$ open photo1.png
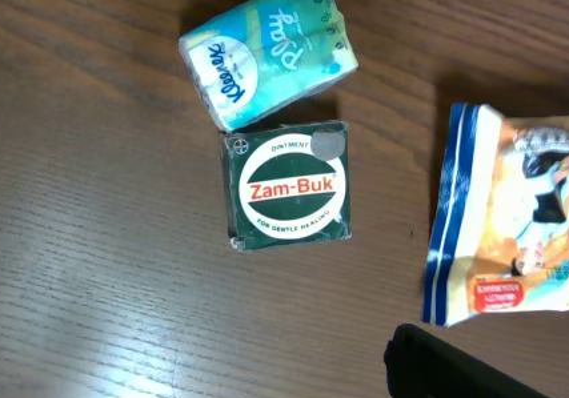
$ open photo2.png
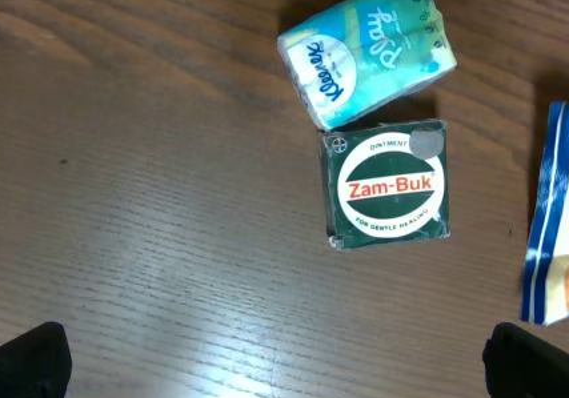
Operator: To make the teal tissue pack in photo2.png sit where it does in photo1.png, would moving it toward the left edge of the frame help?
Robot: yes
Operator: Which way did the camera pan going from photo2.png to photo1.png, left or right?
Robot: right
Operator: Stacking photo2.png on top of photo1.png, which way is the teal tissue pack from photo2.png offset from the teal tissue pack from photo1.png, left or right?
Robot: right
